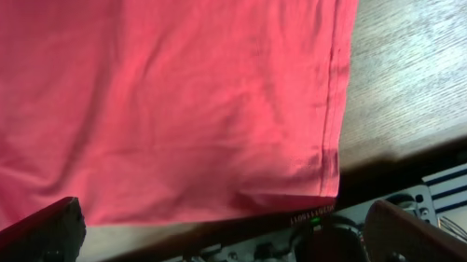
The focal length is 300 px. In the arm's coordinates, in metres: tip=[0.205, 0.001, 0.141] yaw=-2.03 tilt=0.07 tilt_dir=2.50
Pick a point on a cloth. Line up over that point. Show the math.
Cloth: pixel (138, 56)
Going straight down, the gripper lands at: (227, 53)
Error right in the picture ≈ -0.068 m
Error up in the picture ≈ -0.002 m
Picture right, in the arm's axes = (cos(yaw), sin(yaw)) = (cos(-2.03), sin(-2.03)) = (-0.443, -0.896)
Picture up, in the arm's axes = (-sin(yaw), cos(yaw)) = (0.896, -0.443)
Move = error right × picture right + error up × picture up = -0.068 × (-0.443, -0.896) + (-0.002) × (0.896, -0.443) = (0.028, 0.062) m
Goal = tip + move = (0.205, 0.001) + (0.028, 0.062) = (0.233, 0.063) m
Length of the move = √(0.028² + 0.062²) = 0.068 m
Lined up before the move (within 0.02 m)? 0.068 ≥ 0.02, so no
